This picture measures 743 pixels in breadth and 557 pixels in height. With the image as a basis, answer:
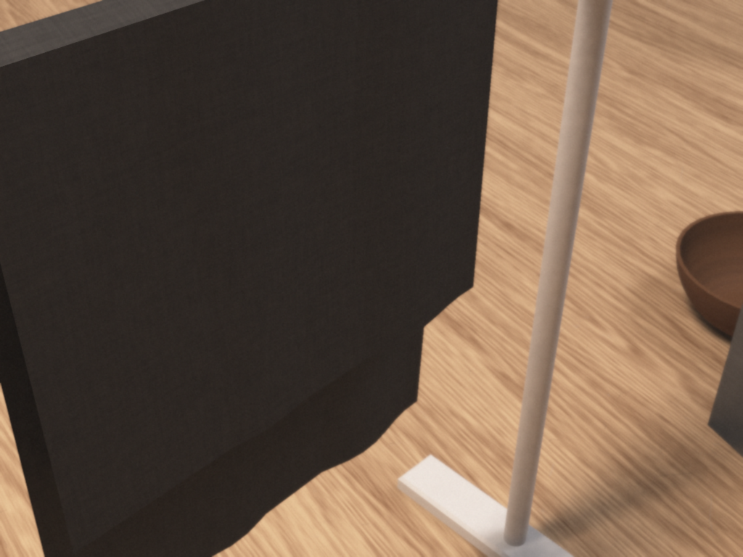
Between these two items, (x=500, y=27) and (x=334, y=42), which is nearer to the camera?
(x=334, y=42)

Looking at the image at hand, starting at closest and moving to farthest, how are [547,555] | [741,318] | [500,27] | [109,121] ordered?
1. [109,121]
2. [547,555]
3. [741,318]
4. [500,27]

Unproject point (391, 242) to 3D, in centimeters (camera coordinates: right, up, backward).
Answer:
(0.7, 1.3, -37.3)

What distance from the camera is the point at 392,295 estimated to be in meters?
0.388

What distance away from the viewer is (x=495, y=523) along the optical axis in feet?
2.049

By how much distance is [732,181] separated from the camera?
963 mm

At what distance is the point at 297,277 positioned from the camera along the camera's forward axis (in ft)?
1.132

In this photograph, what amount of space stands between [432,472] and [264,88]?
1.322 ft

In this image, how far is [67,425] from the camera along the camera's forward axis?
0.298 m

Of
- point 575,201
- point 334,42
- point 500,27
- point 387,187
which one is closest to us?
point 334,42

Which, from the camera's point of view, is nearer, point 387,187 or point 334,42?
point 334,42

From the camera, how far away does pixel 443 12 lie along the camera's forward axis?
0.341 metres

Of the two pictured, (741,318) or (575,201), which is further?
(741,318)

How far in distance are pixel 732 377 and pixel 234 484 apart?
0.389m

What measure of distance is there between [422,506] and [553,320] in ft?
0.619

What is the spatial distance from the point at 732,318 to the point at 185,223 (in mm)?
535

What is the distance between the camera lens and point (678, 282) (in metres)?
0.839

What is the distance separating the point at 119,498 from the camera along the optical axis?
326 mm

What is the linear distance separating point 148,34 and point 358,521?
43.2 centimetres

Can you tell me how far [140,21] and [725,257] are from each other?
0.665 m

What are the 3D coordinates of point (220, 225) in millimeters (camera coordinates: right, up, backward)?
(-44, 15, -309)

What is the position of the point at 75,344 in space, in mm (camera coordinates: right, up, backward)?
(-80, -18, -288)

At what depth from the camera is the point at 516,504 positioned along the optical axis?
0.590 m
